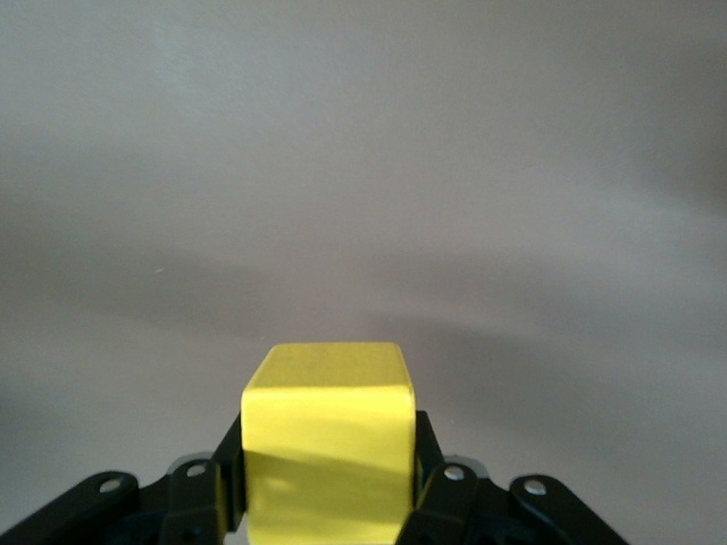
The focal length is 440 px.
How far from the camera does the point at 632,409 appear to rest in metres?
0.33

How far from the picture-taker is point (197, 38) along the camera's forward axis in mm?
288

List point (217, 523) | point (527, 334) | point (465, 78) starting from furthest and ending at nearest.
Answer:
point (527, 334) > point (465, 78) > point (217, 523)

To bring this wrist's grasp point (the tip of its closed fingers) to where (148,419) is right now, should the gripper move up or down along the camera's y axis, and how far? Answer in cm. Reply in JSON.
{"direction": "down", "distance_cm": 5.9}

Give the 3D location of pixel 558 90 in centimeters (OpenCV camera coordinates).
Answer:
(12.5, -12.0, 28.4)

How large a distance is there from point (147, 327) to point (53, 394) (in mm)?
105

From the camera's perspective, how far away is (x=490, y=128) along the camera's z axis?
0.29 m

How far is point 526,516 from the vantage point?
0.10 m

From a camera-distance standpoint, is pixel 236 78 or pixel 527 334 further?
pixel 527 334

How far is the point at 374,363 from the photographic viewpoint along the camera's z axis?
154 millimetres

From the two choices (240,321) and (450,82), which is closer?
(450,82)

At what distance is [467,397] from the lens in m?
0.34

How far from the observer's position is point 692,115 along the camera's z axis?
0.28 metres

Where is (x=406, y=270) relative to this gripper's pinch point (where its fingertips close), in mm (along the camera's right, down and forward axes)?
(39, -62, 154)

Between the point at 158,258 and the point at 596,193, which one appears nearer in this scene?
the point at 596,193

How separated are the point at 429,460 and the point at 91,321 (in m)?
0.32

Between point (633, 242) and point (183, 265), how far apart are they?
32.3 centimetres

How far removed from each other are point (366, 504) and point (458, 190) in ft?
0.73

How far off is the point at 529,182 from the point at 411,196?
0.08 metres

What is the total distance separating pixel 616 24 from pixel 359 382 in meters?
0.28

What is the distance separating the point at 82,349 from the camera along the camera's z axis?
34.5cm

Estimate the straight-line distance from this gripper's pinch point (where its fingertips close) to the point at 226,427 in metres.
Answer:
0.23

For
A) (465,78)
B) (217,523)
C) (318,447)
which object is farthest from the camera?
(465,78)

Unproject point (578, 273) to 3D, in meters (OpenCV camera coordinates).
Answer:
(0.151, -0.001, 0.311)

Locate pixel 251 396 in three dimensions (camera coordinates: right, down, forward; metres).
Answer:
(-0.034, 0.036, 0.129)

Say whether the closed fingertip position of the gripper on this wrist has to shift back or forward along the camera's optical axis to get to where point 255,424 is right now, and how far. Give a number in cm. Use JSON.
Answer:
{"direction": "back", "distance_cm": 3.5}

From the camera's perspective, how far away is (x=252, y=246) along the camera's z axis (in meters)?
0.32
